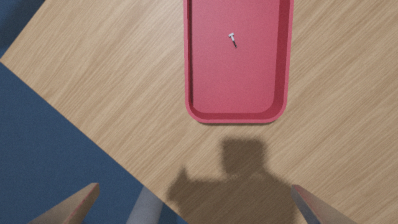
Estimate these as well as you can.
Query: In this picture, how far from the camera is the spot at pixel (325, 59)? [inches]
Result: Roughly 13.5 inches.
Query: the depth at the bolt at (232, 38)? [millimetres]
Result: Roughly 332 millimetres.
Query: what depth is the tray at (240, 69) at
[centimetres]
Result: Roughly 34.5 centimetres.
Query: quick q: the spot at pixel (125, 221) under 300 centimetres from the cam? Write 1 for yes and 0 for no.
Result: 1
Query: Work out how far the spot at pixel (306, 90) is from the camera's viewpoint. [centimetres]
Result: Roughly 35.3 centimetres.
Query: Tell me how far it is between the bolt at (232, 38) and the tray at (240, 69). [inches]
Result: Roughly 1.7 inches.
